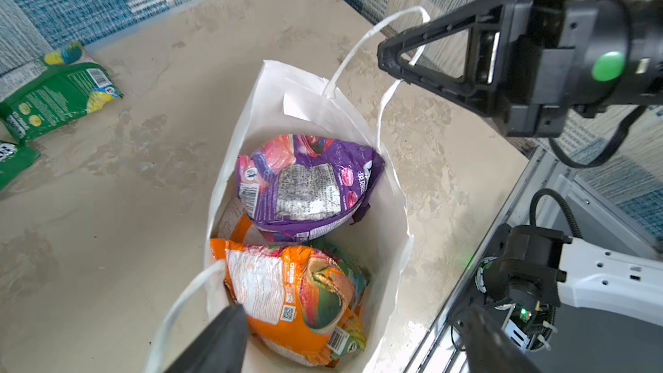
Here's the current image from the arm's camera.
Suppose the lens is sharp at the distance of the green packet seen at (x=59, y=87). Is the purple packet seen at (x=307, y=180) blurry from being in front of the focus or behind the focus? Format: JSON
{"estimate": "in front of the focus"}
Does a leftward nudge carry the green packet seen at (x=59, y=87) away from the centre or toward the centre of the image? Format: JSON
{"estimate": "away from the centre"}
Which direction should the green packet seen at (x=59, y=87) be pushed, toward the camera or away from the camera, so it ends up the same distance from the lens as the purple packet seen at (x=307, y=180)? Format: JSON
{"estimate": "toward the camera"}
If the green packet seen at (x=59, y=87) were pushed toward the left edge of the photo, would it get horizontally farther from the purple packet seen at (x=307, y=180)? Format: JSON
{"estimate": "yes"}
